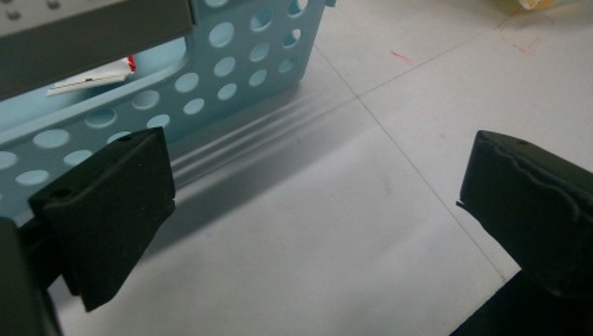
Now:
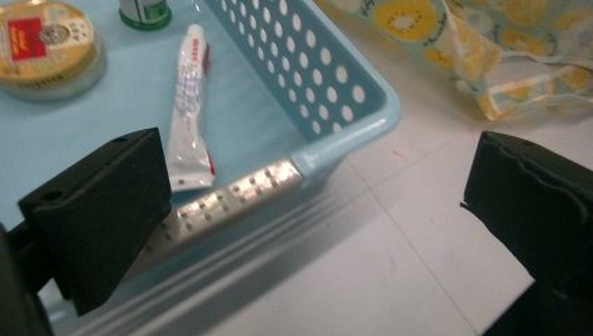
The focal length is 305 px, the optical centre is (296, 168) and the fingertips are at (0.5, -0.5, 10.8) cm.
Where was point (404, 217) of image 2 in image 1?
[405, 131]
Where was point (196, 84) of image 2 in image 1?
out of view
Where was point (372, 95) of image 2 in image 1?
out of view
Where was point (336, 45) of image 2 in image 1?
out of view
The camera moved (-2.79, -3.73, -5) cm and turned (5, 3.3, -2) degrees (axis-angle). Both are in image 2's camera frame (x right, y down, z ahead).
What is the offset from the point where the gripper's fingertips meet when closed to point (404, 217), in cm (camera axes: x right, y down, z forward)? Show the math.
Same point in image 1: (405, 131)
Lens distortion: small
Corrected for the turn = (405, 131) rotated by (-5, -3.3, 2) degrees = (386, 162)
Disparity in y = 162 − 217 = -55 px
Pixels from centre = 162 − 168 = -6 px
Depth = (focal length × move down − pixels from centre × move ahead) ÷ disparity = (305 × (-3.73) − (-6) × (-5)) ÷ (-55) = (-1137.65 − 30) ÷ (-55) = -1167.65 ÷ (-55) = 21.2 cm
Right of the camera = (x − centre x) × depth ÷ focal length = (404 − 296) × 21.2 ÷ 305 = 7.5 cm
Down from the camera = (y − centre y) × depth ÷ focal length = (217 − 168) × 21.2 ÷ 305 = 3.4 cm
From the fingertips = (right, down, depth) − fingertips = (7.5, 3.4, 21.2) − (0.5, -0.5, 10.8) = (7.0, 3.9, 10.4) cm
Would the fingertips close on that exact spot? no
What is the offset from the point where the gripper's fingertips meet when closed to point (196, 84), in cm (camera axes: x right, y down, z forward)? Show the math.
Same point in image 1: out of view, so can't triangulate
Depth ≈ 19.9 cm
Right of the camera = (x − centre x) × depth ÷ focal length = (196 − 296) × 19.9 ÷ 305 = -6.5 cm
Down from the camera = (y − centre y) × depth ÷ focal length = (84 − 168) × 19.9 ÷ 305 = -5.5 cm
From the fingertips = (right, down, depth) − fingertips = (-6.5, -5.5, 19.9) − (0.5, -0.5, 10.8) = (-7.0, -5.0, 9.1) cm
Would the fingertips close on that exact spot? no
